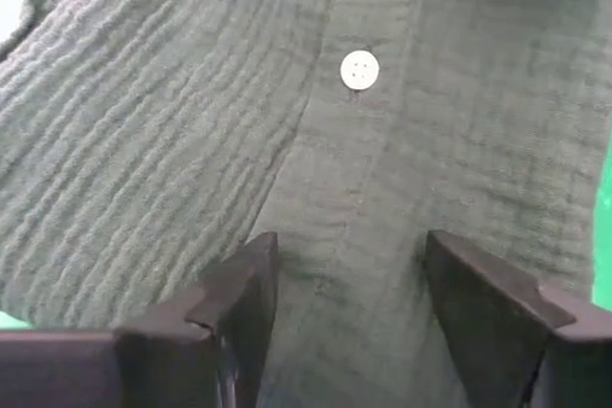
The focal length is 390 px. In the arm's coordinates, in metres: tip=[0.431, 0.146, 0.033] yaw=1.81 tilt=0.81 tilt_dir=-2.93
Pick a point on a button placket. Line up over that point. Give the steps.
Button placket: pixel (350, 251)
Going straight down, the gripper lands at: (352, 258)
Gap right in the picture ≈ -0.001 m
Gap up in the picture ≈ -0.001 m
Picture right, in the arm's axes = (cos(yaw), sin(yaw)) = (cos(1.81), sin(1.81)) = (-0.237, 0.972)
Picture up, in the arm's axes = (-sin(yaw), cos(yaw)) = (-0.972, -0.237)
Move = gap right * picture right + gap up * picture up = -0.001 * (-0.237, 0.972) + (-0.001) * (-0.972, -0.237) = (0.001, -0.001) m
Goal = tip + move = (0.431, 0.146) + (0.001, -0.001) = (0.432, 0.145) m
Distance to move = sqrt(0.001^2 + (-0.001)^2) = 0.001 m
Lined up before moving (within 0.02 m)? 0.001 < 0.02, so yes
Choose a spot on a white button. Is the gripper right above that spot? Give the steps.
White button: pixel (359, 68)
Going straight down, the gripper lands at: (352, 258)
Gap right in the picture ≈ 0.003 m
Gap up in the picture ≈ 0.053 m
Picture right, in the arm's axes = (cos(yaw), sin(yaw)) = (cos(1.81), sin(1.81)) = (-0.237, 0.972)
Picture up, in the arm's axes = (-sin(yaw), cos(yaw)) = (-0.972, -0.237)
Move = gap right * picture right + gap up * picture up = 0.003 * (-0.237, 0.972) + 0.053 * (-0.972, -0.237) = (-0.052, -0.010) m
Goal = tip + move = (0.431, 0.146) + (-0.052, -0.010) = (0.379, 0.136) m
Distance to move = sqrt((-0.052)^2 + (-0.010)^2) = 0.053 m
Lined up (within 0.02 m)? 0.053 >= 0.02, so no
